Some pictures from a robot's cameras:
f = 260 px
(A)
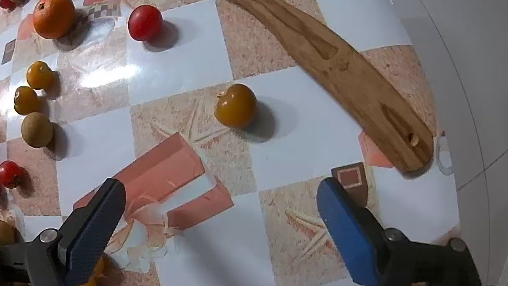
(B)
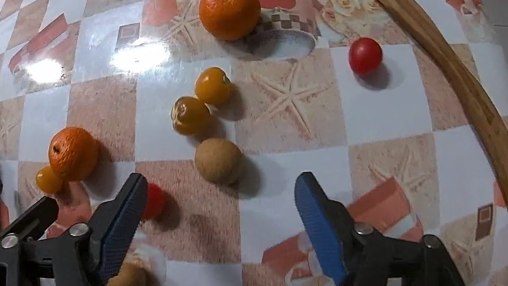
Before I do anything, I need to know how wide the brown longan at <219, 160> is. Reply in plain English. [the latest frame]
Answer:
Maybe 2.6 centimetres.
